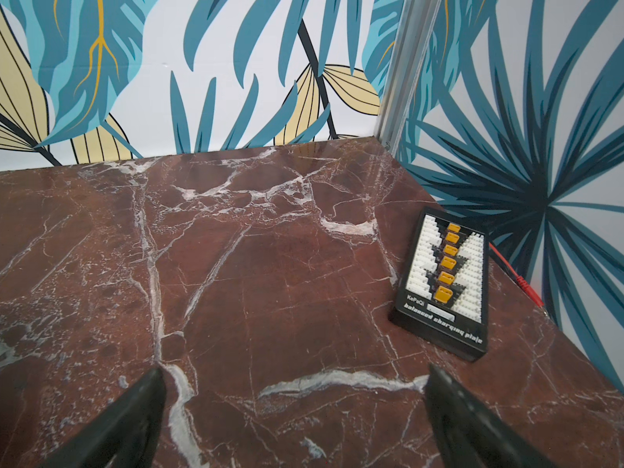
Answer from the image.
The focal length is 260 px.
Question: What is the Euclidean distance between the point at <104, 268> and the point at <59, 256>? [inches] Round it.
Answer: about 2 inches

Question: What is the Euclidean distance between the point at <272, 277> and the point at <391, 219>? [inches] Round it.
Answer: about 6 inches

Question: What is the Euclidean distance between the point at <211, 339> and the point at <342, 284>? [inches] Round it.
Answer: about 5 inches

